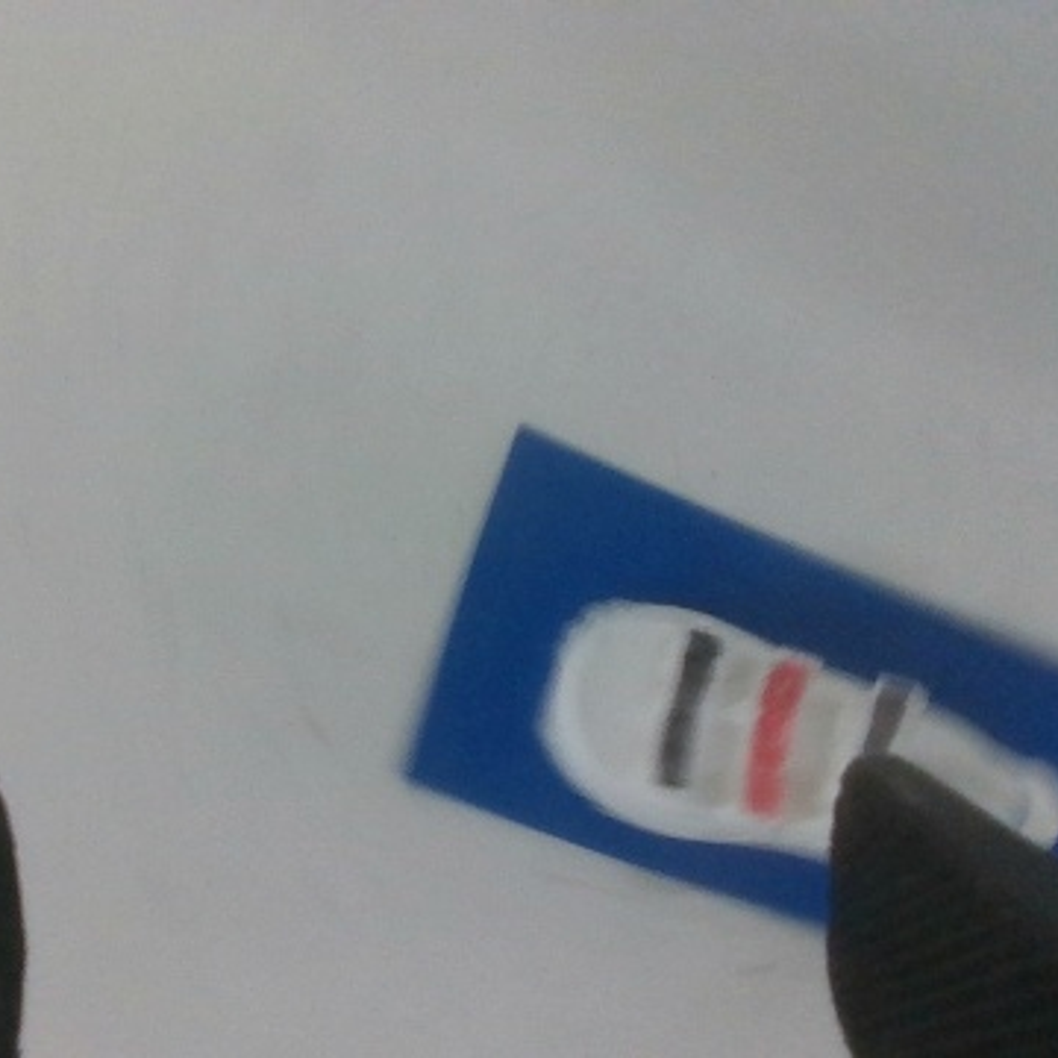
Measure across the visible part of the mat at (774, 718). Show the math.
Real size: about 9.3 cm
Opposite edges: (708, 885), (835, 568)
Apparent size = sqrt((835 - 708)^2 + (885 - 568)^2) = 341 px
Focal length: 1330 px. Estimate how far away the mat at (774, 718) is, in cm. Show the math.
Distance = focal length * real size / apparent size = 1330 * 9.3 / 341 = 36.3 cm
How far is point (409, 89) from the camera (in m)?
0.370
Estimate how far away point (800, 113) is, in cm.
39.4
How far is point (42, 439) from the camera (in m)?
0.336
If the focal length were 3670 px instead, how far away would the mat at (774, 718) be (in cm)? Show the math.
Distance = focal length * real size / apparent size = 3670 * 9.3 / 341 = 100.1 cm
